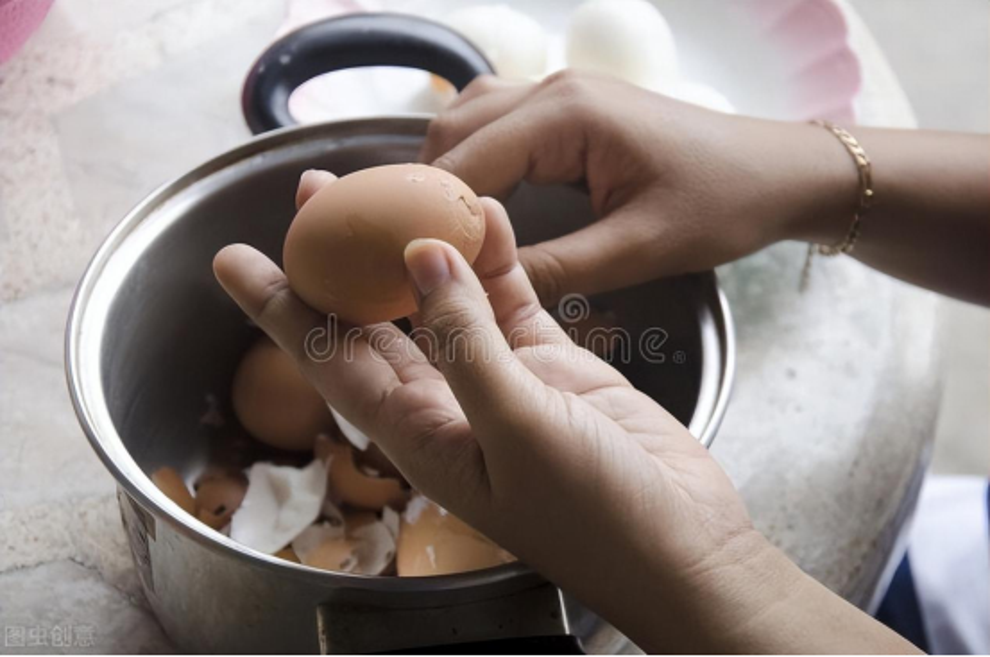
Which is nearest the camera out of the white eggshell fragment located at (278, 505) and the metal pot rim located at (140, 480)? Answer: The closer one is the metal pot rim.
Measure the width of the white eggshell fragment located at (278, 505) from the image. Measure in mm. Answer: It measures about 29 millimeters.
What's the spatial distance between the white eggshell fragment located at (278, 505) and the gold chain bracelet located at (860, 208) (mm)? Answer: Roughly 237 millimeters.
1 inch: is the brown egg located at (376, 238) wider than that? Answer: Yes.
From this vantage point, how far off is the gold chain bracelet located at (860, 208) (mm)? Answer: It's roughly 508 millimeters from the lens.
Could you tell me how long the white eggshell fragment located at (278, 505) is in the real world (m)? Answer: 0.041 meters or so.
